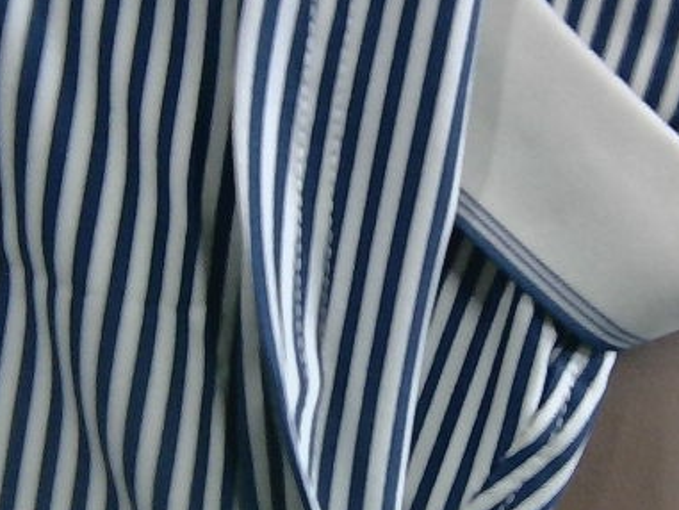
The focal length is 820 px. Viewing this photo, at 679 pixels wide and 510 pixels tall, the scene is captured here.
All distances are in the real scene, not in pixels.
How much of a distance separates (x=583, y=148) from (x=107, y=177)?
8.4 cm

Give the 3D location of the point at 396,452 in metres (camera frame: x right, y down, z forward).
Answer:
(0.010, 0.035, 0.145)

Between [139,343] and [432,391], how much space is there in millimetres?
54

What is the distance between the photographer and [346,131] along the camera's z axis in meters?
0.145

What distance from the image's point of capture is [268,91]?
14.0cm

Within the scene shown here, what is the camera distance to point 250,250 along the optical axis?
136mm

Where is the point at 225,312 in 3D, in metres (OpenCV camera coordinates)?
(-0.020, 0.010, 0.147)

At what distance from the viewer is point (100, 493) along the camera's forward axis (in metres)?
0.147

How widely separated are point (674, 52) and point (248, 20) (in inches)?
3.11

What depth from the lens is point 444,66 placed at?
0.143m

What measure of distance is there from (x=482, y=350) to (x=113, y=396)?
0.067 metres

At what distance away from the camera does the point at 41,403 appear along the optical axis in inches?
5.79

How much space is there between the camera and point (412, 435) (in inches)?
6.09

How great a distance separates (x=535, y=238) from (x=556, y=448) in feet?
0.129

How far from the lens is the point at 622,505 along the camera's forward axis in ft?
0.528

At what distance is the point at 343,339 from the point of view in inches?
5.70

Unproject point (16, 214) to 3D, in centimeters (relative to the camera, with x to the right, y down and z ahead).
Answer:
(-5.4, -0.7, 14.3)

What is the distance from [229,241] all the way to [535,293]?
56 millimetres
